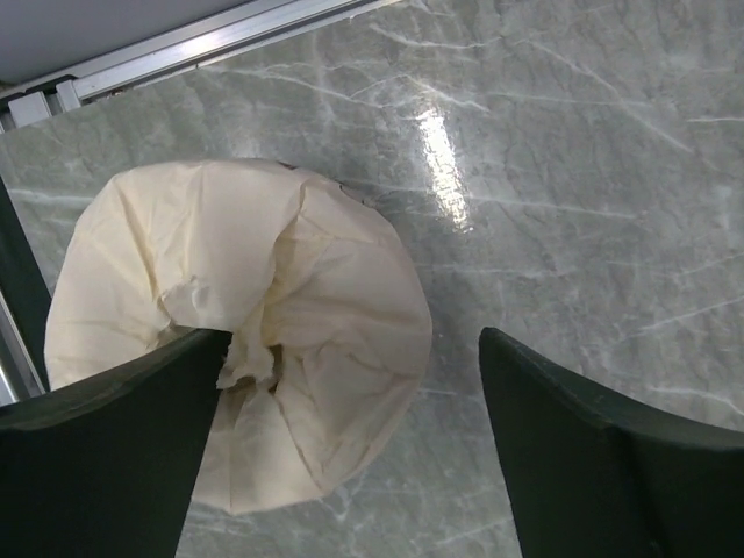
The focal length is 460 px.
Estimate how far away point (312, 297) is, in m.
0.12
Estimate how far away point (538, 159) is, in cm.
22.7
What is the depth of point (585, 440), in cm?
7.6
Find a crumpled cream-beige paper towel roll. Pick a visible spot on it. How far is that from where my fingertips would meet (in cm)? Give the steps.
Where the fingertips would meet: pixel (352, 336), depth ≈ 14.9 cm
Crumpled cream-beige paper towel roll: pixel (314, 291), depth ≈ 12.5 cm
Forward = object depth − fingertip depth = 12.5 − 14.9 = -2.4 cm
Right of the fingertips ≈ -0.9 cm
Down from the fingertips ≈ -1.5 cm
Straight-line distance = √(forward² + right² + down²) = √((-2.4)² + (-0.9)² + (-1.5)²) = 3.0 cm
